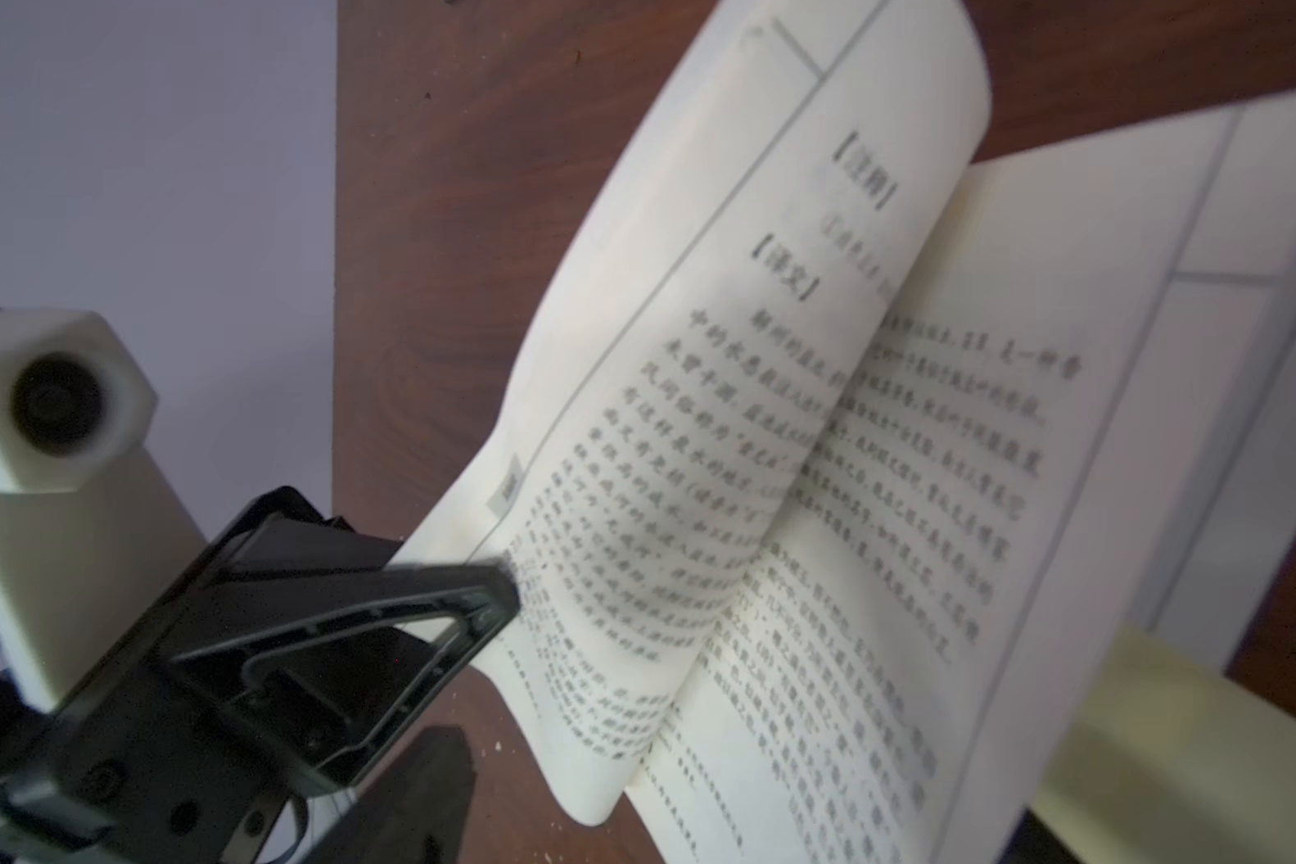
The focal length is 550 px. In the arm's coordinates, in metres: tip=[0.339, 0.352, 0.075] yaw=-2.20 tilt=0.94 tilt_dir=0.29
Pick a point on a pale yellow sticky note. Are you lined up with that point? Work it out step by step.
Pale yellow sticky note: pixel (1218, 780)
Spot straight below the gripper: (823, 662)
Gap right in the picture ≈ 0.066 m
Gap up in the picture ≈ -0.002 m
Picture right, in the arm's axes = (cos(yaw), sin(yaw)) = (cos(-2.20), sin(-2.20)) = (-0.589, -0.808)
Picture up, in the arm's axes = (-sin(yaw), cos(yaw)) = (0.808, -0.589)
Move = gap right × picture right + gap up × picture up = 0.066 × (-0.589, -0.808) + (-0.002) × (0.808, -0.589) = (-0.040, -0.052) m
Goal = tip + move = (0.339, 0.352) + (-0.040, -0.052) = (0.299, 0.300) m
Distance to move = √((-0.040)² + (-0.052)²) = 0.066 m
Lined up (within 0.02 m)? 0.066 ≥ 0.02, so no
